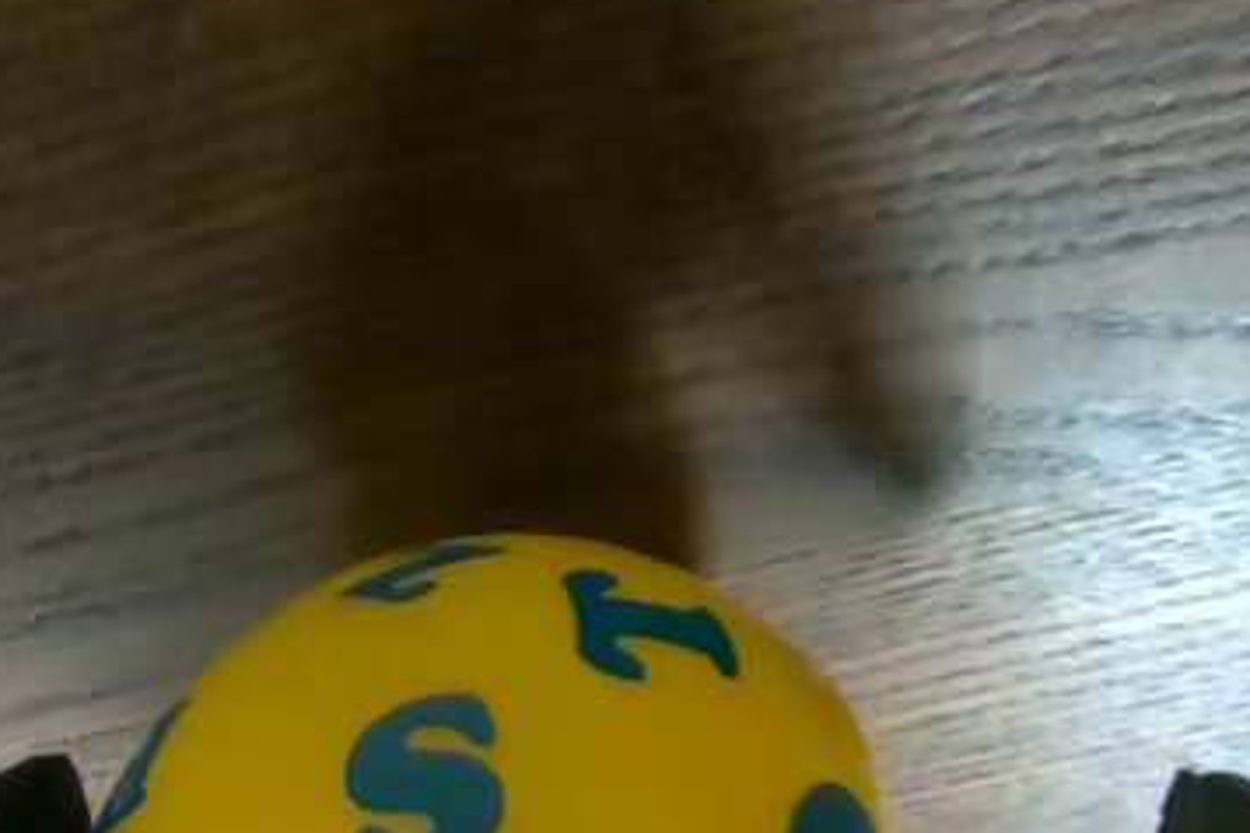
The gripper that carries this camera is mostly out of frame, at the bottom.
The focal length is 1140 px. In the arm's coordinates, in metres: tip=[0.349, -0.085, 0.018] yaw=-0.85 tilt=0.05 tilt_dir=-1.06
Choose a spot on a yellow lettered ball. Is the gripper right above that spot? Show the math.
Yellow lettered ball: at (491, 817)
Going straight down, the gripper lands at: (629, 624)
Gap right in the picture ≈ -0.010 m
Gap up in the picture ≈ 0.021 m (measured parallel to the ground, though from here the point appears below the landing spot)
Picture right, in the arm's axes = (cos(yaw), sin(yaw)) = (cos(-0.85), sin(-0.85)) = (0.660, -0.751)
Picture up, in the arm's axes = (-sin(yaw), cos(yaw)) = (0.751, 0.660)
Move = gap right · picture right + gap up · picture up = -0.010 · (0.660, -0.751) + 0.021 · (0.751, 0.660) = (0.009, 0.021) m
Target = tip + move = (0.349, -0.085) + (0.009, 0.021) = (0.358, -0.064) m
Distance to move = √(0.009² + 0.021²) = 0.023 m
Lined up (within 0.02 m)? 0.023 ≥ 0.02, so no
